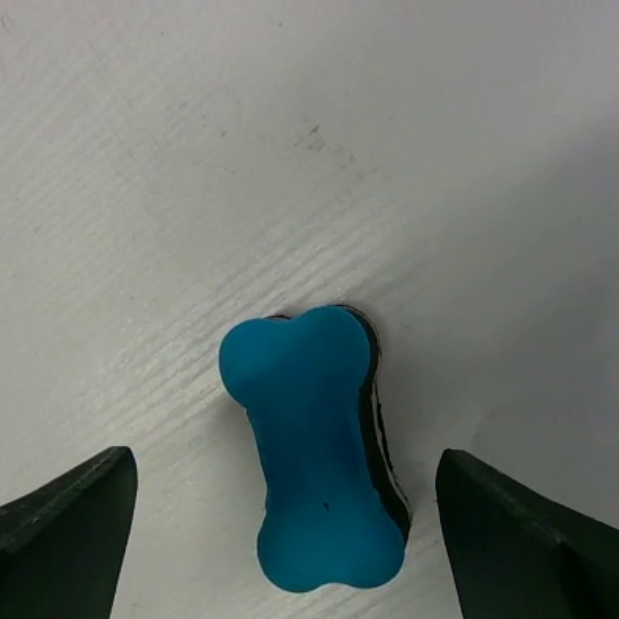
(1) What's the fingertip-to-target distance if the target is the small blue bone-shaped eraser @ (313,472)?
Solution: 11 millimeters
